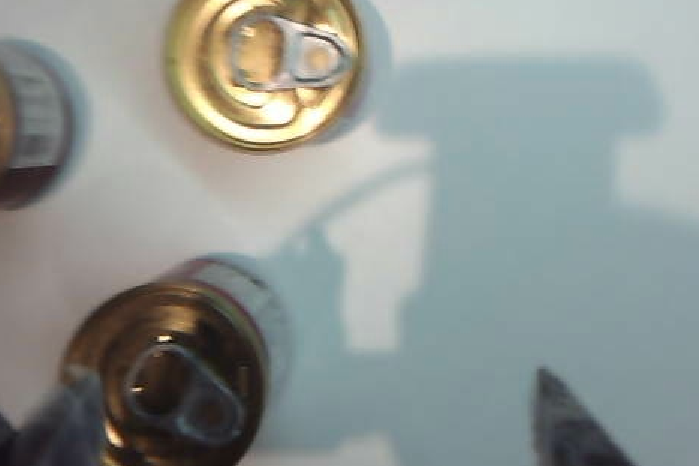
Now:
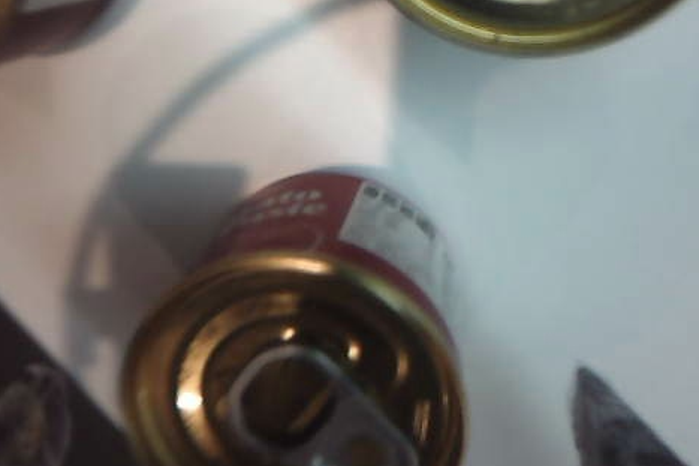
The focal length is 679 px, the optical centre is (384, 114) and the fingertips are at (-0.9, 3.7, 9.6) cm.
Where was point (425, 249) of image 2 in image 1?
[255, 293]
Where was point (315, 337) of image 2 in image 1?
[177, 339]
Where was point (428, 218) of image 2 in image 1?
[262, 281]
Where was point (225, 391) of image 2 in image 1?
[122, 381]
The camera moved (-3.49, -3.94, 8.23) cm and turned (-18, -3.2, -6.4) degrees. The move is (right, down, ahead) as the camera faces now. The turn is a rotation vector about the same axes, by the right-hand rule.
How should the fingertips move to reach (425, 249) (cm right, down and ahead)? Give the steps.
In image 1: (255, 293)
Lens distortion: small
Without the rotation = (255, 293) rotated by (18, 3.2, 6.4) degrees = (291, 63)
Disparity in y = 63 - 249 = -186 px
Pixels from centre = 63 - 114 = -51 px
Depth = (focal length * move down - pixels from centre * move ahead) / disparity = (679 * (-3.94) - (-51) * 8.23) / (-186) = (-2675.26 - (-419.73)) / (-186) = -2255.53 / (-186) = 12.1 cm
Right of the camera = (x - centre x) * depth / focal length = (425 - 384) * 12.1 / 679 = 0.7 cm
Down from the camera = (y - centre y) * depth / focal length = (249 - 114) * 12.1 / 679 = 2.4 cm
Offset = (right, down, depth) - fingertips = (0.7, 2.4, 12.1) - (-0.9, 3.7, 9.6) = (1.6, -1.3, 2.5) cm
If I closed now, would that point be between the fingertips? no
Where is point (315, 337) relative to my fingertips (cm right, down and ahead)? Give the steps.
In image 1: (177, 339)
Lens distortion: small
Without the rotation = (177, 339) rotated by (18, 3.2, 6.4) degrees = (216, 96)
Disparity in y = 96 - 337 = -241 px
Pixels from centre = 96 - 114 = -18 px
Depth = (focal length * move down - pixels from centre * move ahead) / disparity = (679 * (-3.94) - (-18) * 8.23) / (-241) = (-2675.26 - (-148.14)) / (-241) = -2527.12 / (-241) = 10.5 cm
Right of the camera = (x - centre x) * depth / focal length = (315 - 384) * 10.5 / 679 = -1.1 cm
Down from the camera = (y - centre y) * depth / focal length = (337 - 114) * 10.5 / 679 = 3.4 cm
Offset = (right, down, depth) - fingertips = (-1.1, 3.4, 10.5) - (-0.9, 3.7, 9.6) = (-0.2, -0.3, 0.9) cm
If I closed now, would that point be between the fingertips? maybe
